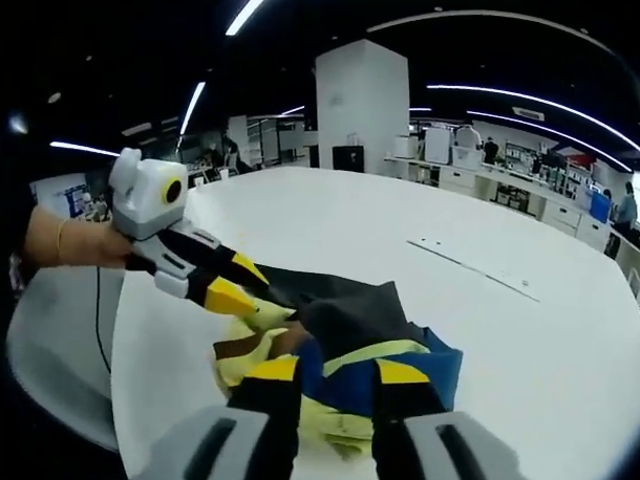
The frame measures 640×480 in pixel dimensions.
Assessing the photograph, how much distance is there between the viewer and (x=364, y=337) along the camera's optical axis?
0.615ft

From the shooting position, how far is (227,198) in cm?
93.4

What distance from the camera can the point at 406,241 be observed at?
0.433 meters

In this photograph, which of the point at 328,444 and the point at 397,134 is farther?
the point at 397,134

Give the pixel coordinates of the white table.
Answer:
[532, 345]

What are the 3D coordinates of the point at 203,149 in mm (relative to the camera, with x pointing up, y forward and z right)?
(2481, 5000, -3144)

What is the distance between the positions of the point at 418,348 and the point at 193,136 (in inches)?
257.32

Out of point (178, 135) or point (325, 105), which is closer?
point (325, 105)

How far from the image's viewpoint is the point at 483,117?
4051 mm

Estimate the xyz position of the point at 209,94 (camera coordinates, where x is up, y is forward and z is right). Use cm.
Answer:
(361.0, 407.1, -273.9)

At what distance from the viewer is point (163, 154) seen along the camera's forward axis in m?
4.627

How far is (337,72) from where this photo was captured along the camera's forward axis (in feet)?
8.155

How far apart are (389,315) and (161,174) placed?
25.8 centimetres

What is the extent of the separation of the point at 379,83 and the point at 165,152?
5475 mm

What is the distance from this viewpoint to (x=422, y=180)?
9.951 ft

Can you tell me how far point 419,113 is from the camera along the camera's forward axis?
5.113 meters

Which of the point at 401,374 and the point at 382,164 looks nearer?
the point at 401,374

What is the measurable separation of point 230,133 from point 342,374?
656.4 centimetres
